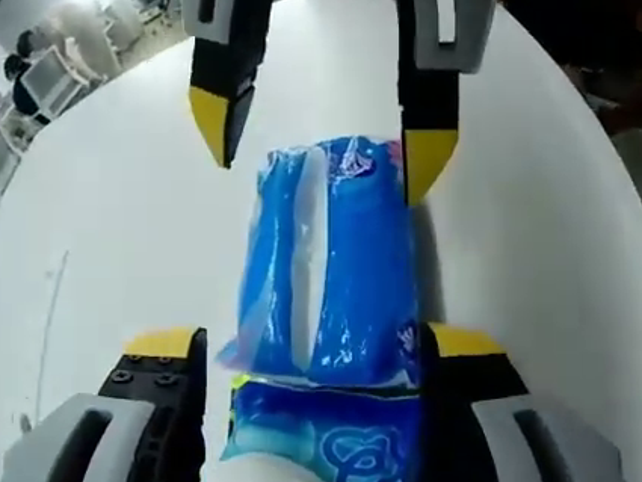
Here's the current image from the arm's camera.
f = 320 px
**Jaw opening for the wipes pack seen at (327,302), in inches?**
approximately 3.1 inches

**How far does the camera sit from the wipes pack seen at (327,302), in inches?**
approximately 5.0 inches

